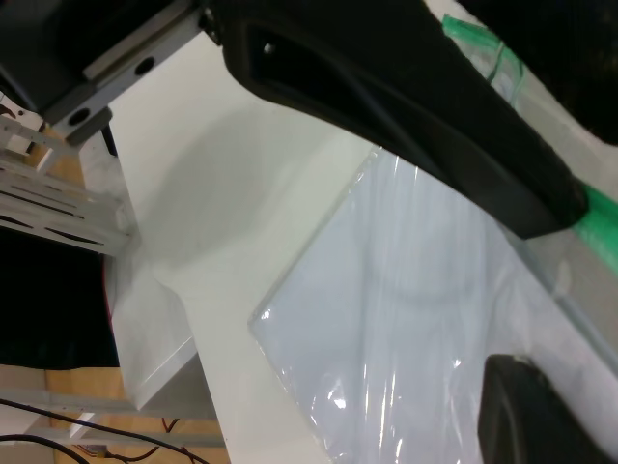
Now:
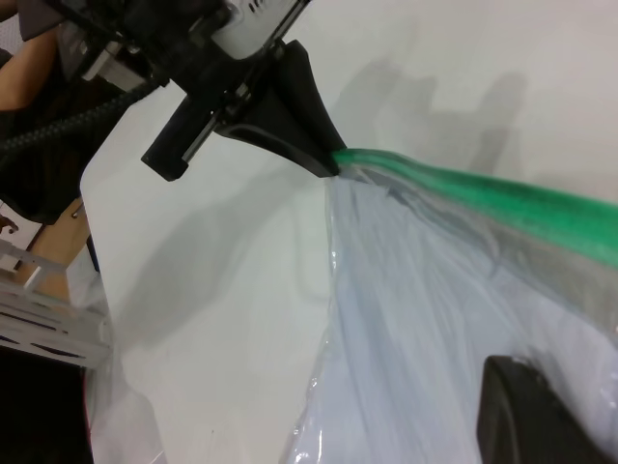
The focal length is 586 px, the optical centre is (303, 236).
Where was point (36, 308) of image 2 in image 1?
[49, 192]
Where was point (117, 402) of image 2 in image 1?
[138, 290]
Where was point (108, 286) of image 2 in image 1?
[125, 168]
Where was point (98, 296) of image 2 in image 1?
[114, 181]
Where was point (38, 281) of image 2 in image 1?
[50, 164]
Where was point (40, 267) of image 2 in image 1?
[51, 149]
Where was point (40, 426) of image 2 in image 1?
[60, 311]
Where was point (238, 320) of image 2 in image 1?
[278, 209]
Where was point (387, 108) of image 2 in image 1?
out of view
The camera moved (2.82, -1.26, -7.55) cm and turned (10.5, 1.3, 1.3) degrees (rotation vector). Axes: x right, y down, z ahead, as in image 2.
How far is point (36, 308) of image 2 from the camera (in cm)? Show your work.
Match in image 1: (49, 192)
Lens distortion: small
Without the rotation = (49, 192) rotated by (-10.5, -1.3, -1.3) degrees = (32, 306)
Disparity in x = 32 − 36 = -4 px, too small to triangulate
Depth ≈ 122.6 cm
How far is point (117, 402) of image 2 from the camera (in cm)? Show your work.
Match in image 1: (138, 290)
Lens distortion: small
Without the rotation = (138, 290) rotated by (-10.5, -1.3, -1.3) degrees = (120, 406)
Disparity in y = 406 − 402 = 4 px, too small to triangulate
Depth ≈ 114.0 cm
